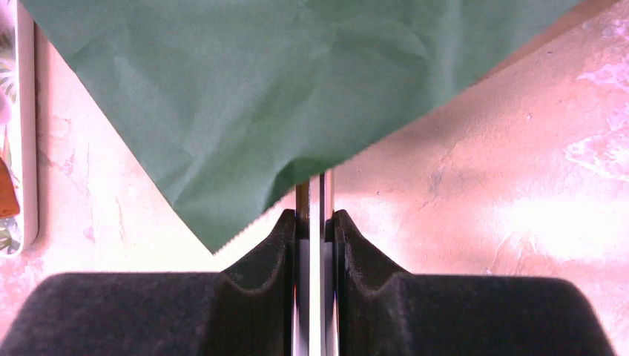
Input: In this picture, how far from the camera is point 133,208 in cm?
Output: ~29.1 centimetres
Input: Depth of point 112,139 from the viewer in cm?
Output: ~28.4 centimetres
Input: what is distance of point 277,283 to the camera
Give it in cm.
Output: ~6.7 centimetres
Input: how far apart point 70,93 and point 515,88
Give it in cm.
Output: ~35.8 centimetres
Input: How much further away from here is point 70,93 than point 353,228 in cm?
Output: ~17.4 centimetres
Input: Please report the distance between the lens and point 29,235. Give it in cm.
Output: ~33.8 centimetres
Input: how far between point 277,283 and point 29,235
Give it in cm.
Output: ~40.8 centimetres
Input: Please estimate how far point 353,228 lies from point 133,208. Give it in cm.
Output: ~25.2 centimetres
